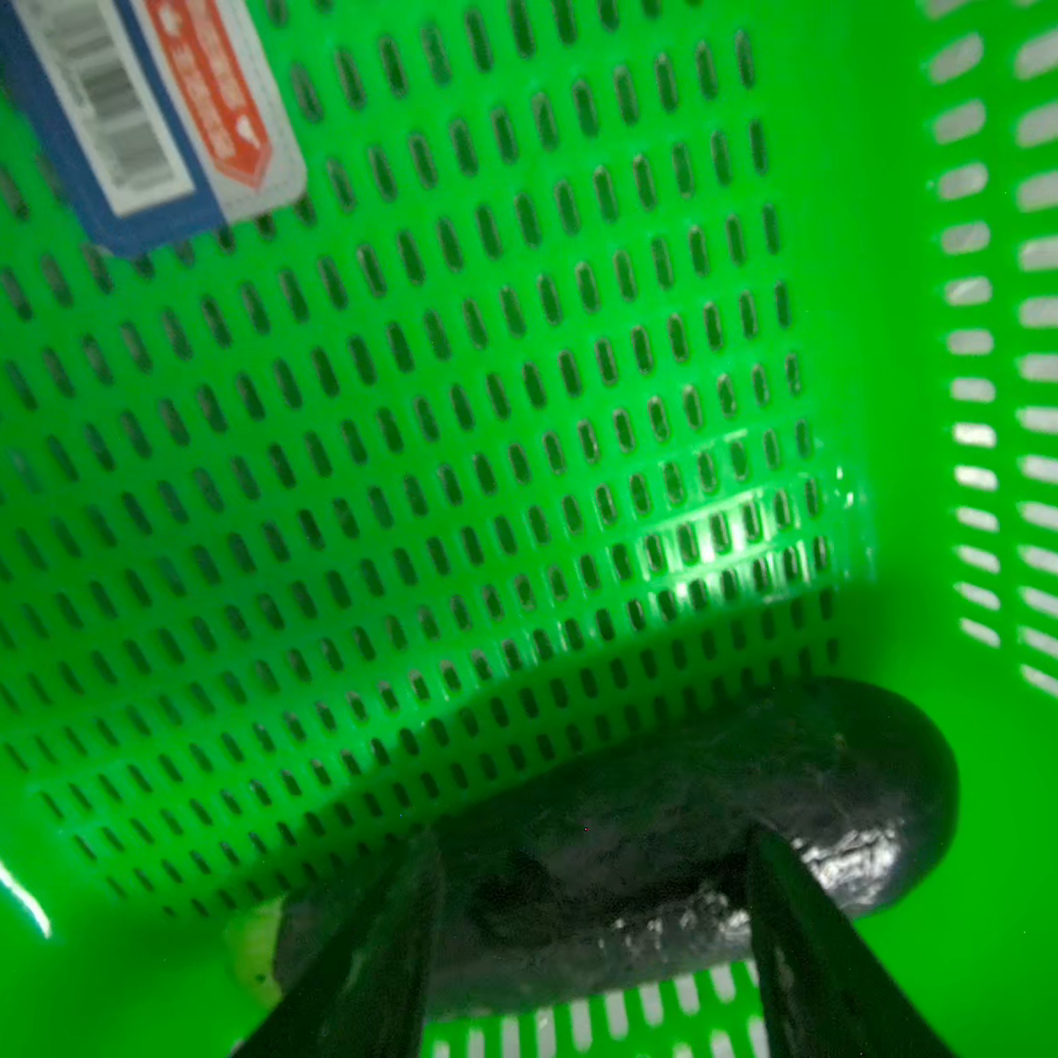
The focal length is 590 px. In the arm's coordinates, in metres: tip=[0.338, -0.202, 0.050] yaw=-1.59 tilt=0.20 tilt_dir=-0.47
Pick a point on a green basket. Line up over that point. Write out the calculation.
Green basket: pixel (929, 350)
Spot straight below the gripper: (589, 712)
Error right in the picture: about 0.065 m
Error up in the picture: about 0.073 m
Picture right, in the arm's axes = (cos(yaw), sin(yaw)) = (cos(-1.59), sin(-1.59)) = (-0.019, -1.000)
Picture up, in the arm's axes = (-sin(yaw), cos(yaw)) = (1.000, -0.019)
Move = error right * picture right + error up * picture up = 0.065 * (-0.019, -1.000) + 0.073 * (1.000, -0.019) = (0.072, -0.066) m
New position = tip + move = (0.338, -0.202) + (0.072, -0.066) = (0.410, -0.268) m
Length of the move = sqrt(0.072^2 + (-0.066)^2) = 0.098 m
Lined up before the move (within 0.02 m)? 0.098 >= 0.02, so no
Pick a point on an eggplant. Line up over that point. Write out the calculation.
Eggplant: pixel (594, 865)
Spot straight below the gripper: (589, 712)
Error right in the picture: about -0.001 m
Error up in the picture: about -0.018 m
Picture right, in the arm's axes = (cos(yaw), sin(yaw)) = (cos(-1.59), sin(-1.59)) = (-0.019, -1.000)
Picture up, in the arm's axes = (-sin(yaw), cos(yaw)) = (1.000, -0.019)
Move = error right * picture right + error up * picture up = -0.001 * (-0.019, -1.000) + (-0.018) * (1.000, -0.019) = (-0.018, 0.001) m
New position = tip + move = (0.338, -0.202) + (-0.018, 0.001) = (0.320, -0.201) m
Length of the move = sqrt((-0.018)^2 + 0.001^2) = 0.018 m
Lined up before the move (within 0.02 m)? 0.018 < 0.02, so yes
